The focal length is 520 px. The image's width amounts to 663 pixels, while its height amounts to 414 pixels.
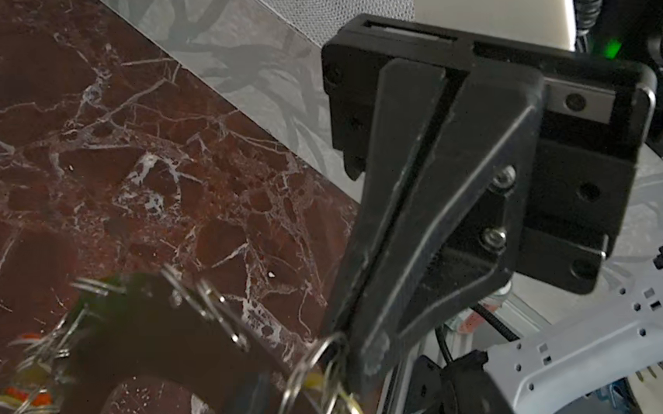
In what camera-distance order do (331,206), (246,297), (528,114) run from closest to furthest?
1. (528,114)
2. (246,297)
3. (331,206)

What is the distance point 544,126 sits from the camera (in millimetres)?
160

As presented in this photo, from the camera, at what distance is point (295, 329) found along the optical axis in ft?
2.09

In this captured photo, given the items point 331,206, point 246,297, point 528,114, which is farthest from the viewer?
point 331,206

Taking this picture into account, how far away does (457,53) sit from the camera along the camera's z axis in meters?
0.16

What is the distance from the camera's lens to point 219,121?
2.469 feet

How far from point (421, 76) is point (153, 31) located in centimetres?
78.9

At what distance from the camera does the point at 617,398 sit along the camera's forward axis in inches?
34.24

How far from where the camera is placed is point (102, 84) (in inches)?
26.75

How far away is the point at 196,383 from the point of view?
0.420 feet

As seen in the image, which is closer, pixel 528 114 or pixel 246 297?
pixel 528 114

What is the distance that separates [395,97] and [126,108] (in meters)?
0.61

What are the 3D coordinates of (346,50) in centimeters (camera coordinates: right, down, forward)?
(0.5, -4.8, 16.4)

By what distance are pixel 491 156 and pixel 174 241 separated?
0.53 metres

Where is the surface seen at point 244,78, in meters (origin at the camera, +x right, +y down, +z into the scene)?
(-0.136, -0.196, 0.827)

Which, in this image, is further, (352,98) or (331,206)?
(331,206)

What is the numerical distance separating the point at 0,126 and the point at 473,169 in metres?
0.60

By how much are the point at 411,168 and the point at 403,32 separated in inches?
2.24

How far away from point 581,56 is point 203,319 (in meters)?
0.12

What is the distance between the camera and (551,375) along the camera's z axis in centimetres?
48.1

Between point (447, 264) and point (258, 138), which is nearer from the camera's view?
point (447, 264)

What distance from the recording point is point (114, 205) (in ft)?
1.98

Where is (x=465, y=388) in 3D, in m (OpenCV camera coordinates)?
(0.023, 0.028, 0.095)
